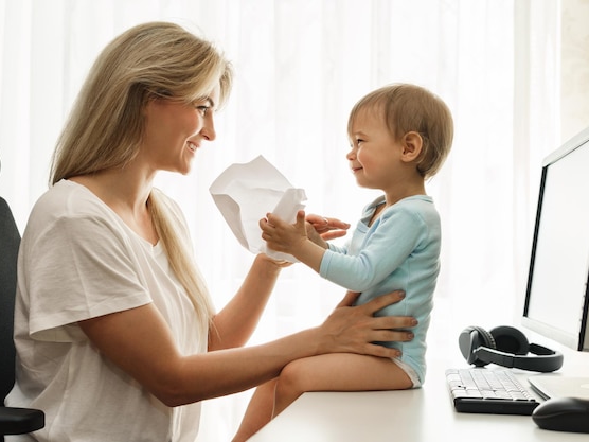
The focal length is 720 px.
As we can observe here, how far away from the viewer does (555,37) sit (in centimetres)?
219

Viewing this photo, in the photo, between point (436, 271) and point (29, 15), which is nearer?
point (436, 271)

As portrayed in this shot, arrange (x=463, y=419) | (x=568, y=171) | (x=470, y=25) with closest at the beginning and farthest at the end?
(x=463, y=419) → (x=568, y=171) → (x=470, y=25)

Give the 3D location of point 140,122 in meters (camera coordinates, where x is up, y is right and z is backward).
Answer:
(0.18, -0.28, -1.31)

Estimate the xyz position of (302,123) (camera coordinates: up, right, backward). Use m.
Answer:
(0.31, 0.03, -2.28)

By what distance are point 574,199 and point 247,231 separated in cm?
54

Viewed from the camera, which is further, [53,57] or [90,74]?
[53,57]

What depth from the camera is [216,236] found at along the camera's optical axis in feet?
7.49

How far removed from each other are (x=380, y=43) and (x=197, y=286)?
116cm

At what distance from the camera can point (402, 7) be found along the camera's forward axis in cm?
225

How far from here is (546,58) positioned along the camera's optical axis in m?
2.18

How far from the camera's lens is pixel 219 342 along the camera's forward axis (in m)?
1.55

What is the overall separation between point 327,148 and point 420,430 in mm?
1431

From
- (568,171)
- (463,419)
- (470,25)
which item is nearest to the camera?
(463,419)

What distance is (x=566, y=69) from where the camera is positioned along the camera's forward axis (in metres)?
2.18

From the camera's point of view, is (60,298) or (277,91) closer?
(60,298)

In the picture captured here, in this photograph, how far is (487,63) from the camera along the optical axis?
87.4 inches

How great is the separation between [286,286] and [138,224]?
0.92 m

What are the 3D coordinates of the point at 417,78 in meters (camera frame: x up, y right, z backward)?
(0.44, 0.39, -2.23)

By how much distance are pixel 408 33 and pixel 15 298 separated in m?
1.47

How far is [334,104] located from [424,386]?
1.20m

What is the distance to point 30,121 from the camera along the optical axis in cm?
242

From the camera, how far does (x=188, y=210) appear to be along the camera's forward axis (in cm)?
231
